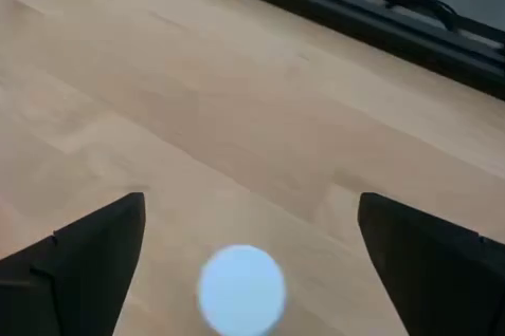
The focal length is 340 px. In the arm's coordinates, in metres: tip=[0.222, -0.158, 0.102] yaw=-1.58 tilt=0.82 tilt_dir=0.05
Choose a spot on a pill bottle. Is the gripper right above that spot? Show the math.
Pill bottle: at (242, 288)
Where the gripper would land: (245, 258)
Error right in the image ~ -0.002 m
Error up in the image ~ -0.018 m
Image right, in the arm's axes = (cos(yaw), sin(yaw)) = (cos(-1.58), sin(-1.58)) = (-0.009, -1.000)
Image up, in the arm's axes = (-sin(yaw), cos(yaw)) = (1.000, -0.009)
Move = error right * image right + error up * image up = -0.002 * (-0.009, -1.000) + (-0.018) * (1.000, -0.009) = (-0.018, 0.002) m
Target = tip + move = (0.222, -0.158) + (-0.018, 0.002) = (0.204, -0.156) m
Distance to move = sqrt((-0.018)**2 + 0.002**2) = 0.018 m
Lined up (within 0.02 m)? 0.018 < 0.02, so yes
